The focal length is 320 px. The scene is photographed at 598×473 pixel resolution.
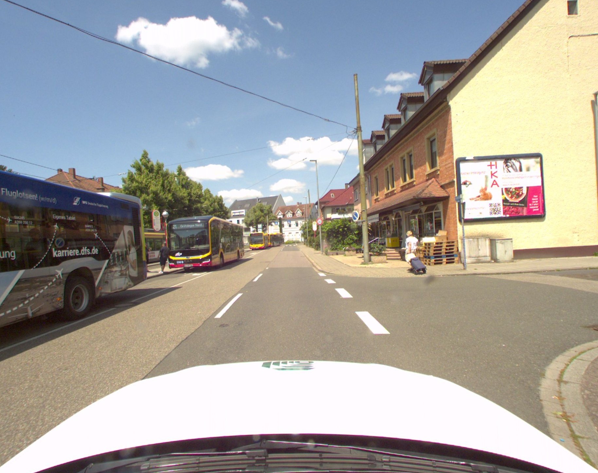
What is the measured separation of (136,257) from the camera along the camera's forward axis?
30.7 ft

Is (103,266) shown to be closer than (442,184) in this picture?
Yes

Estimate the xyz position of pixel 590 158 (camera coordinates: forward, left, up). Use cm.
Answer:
(1487, -1291, 338)

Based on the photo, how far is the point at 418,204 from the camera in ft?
51.2

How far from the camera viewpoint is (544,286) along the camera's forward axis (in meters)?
8.39

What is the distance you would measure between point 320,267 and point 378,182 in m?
12.3

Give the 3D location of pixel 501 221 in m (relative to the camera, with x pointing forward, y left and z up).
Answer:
(14.57, -8.90, 0.65)

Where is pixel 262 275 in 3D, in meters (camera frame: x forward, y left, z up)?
(14.31, 1.69, -1.75)

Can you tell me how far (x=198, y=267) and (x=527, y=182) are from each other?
61.8 ft

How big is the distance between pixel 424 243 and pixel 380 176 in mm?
11744

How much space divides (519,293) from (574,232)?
998cm

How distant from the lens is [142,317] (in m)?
6.57

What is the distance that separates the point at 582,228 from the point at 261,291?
1481cm

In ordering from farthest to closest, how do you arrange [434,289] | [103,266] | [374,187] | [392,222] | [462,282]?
1. [374,187]
2. [392,222]
3. [462,282]
4. [434,289]
5. [103,266]

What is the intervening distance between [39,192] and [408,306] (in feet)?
25.1

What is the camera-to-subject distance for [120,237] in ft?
28.1

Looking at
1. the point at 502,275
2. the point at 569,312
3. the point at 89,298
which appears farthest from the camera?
the point at 502,275

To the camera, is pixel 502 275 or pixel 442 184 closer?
pixel 502 275

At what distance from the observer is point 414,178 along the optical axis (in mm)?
18930

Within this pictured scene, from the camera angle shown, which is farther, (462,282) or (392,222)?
(392,222)

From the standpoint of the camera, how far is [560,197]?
1474 centimetres

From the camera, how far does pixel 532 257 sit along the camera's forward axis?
48.0 ft

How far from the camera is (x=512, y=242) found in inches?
550
